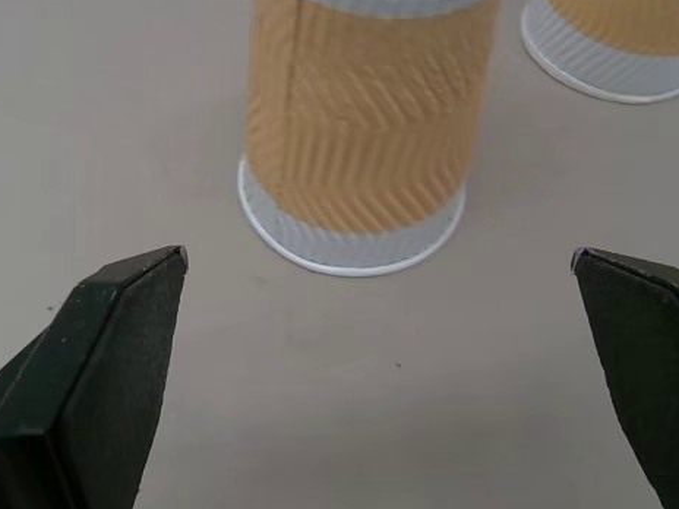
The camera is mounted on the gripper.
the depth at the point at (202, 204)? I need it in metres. About 0.182m
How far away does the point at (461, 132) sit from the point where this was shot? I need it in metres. About 0.147m
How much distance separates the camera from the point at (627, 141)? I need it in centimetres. About 20.7cm
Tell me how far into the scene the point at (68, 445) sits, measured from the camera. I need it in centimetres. About 6.1cm
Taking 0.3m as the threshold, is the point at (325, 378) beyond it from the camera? No
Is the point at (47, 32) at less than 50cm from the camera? Yes
